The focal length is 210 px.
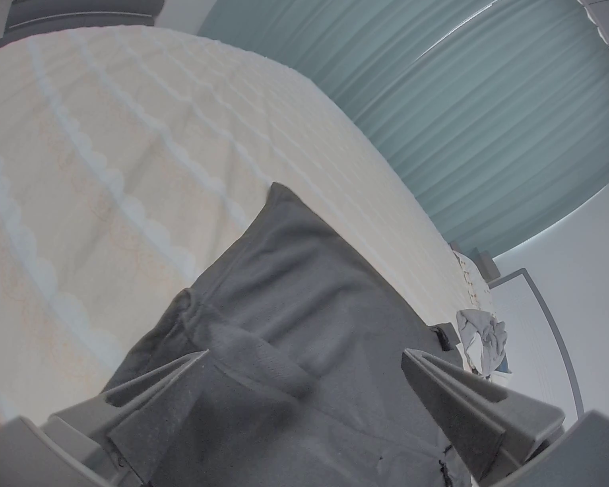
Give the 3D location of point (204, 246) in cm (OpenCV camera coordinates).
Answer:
(-7.9, 0.2, 15.4)

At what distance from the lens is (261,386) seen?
0.382 feet

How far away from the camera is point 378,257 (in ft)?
1.157

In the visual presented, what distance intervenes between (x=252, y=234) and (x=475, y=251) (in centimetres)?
212.7

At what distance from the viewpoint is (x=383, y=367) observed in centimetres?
19.5

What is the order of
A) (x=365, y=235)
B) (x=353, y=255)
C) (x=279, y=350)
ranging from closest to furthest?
1. (x=279, y=350)
2. (x=353, y=255)
3. (x=365, y=235)

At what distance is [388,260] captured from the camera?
0.375 m

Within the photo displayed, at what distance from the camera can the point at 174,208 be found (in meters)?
0.150

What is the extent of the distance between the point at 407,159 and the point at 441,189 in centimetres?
36.3

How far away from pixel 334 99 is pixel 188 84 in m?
1.432

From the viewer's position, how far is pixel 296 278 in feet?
0.615

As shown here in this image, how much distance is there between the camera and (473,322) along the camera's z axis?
532 millimetres

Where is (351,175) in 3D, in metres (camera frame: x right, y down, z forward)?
(0.111, -0.164, 0.477)

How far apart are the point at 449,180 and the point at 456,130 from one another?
0.383 m

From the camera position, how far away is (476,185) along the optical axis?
1.295 m

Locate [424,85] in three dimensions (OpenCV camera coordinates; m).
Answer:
(0.821, -1.100, 1.096)

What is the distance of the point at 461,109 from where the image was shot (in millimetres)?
1081

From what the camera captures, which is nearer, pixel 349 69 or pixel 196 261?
pixel 196 261

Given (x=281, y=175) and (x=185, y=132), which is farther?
(x=281, y=175)

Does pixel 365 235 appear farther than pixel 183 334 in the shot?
Yes

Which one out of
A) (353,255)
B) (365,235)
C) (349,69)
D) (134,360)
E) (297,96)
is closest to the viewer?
(134,360)

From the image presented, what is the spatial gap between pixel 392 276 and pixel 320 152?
288 millimetres

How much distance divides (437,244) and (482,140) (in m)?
1.030
